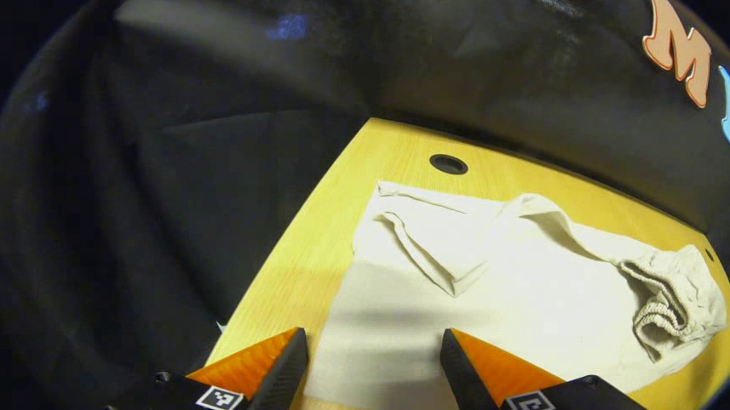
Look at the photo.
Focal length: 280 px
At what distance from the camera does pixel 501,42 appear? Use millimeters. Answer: 269 millimeters
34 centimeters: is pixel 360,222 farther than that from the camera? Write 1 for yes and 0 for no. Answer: 0
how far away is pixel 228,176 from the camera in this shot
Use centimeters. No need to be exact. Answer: 37 centimeters
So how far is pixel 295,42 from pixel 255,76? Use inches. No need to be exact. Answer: 3 inches
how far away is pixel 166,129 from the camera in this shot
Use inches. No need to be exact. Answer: 11 inches
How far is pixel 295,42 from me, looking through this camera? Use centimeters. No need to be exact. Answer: 31 centimeters
